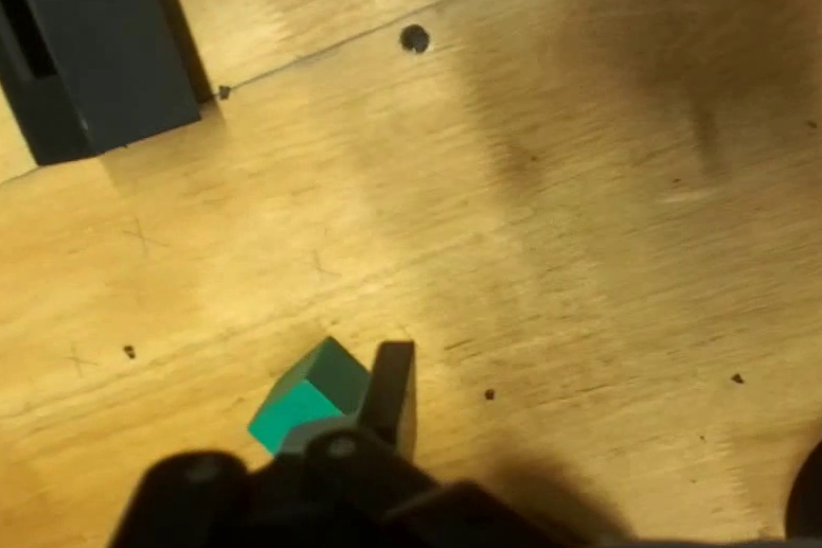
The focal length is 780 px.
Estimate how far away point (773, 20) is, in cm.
24.3
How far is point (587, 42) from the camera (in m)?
0.25
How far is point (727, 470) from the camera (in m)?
0.30
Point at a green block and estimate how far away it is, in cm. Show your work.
Location: (320, 389)
Endpoints: (266, 448), (354, 359)
Apparent span = √((354 − 266)² + (448 − 359)²) = 125 px
True span ≈ 4.5 cm
Depth = focal length × true span ÷ apparent span = 780 × 4.5 ÷ 125 = 28.1 cm
